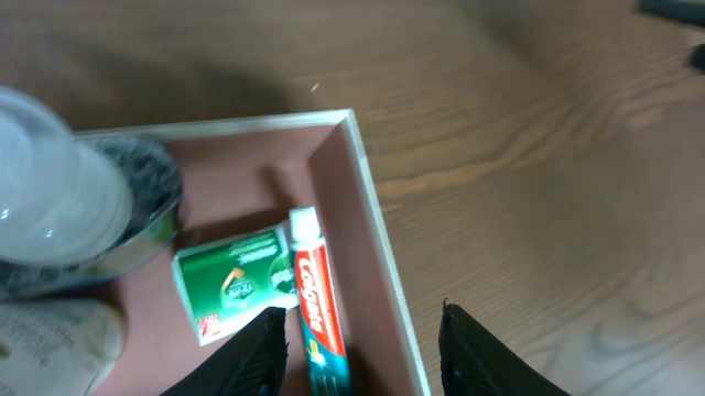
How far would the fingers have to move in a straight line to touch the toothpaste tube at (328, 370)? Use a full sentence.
The gap between the jaw tips and the toothpaste tube at (328, 370) is about 14.7 centimeters.
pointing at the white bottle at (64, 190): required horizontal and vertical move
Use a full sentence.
Depth aside, aligning with the white bottle at (64, 190) needs a move of 7.5 centimeters left and 3.3 centimeters up.
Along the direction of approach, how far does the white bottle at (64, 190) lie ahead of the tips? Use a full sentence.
The along-axis distance from the fingertips to the white bottle at (64, 190) works out to 1.3 centimeters.
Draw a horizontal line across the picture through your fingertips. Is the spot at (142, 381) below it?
Yes.
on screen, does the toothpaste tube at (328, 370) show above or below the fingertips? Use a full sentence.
The toothpaste tube at (328, 370) appears below the fingertips in the photo.
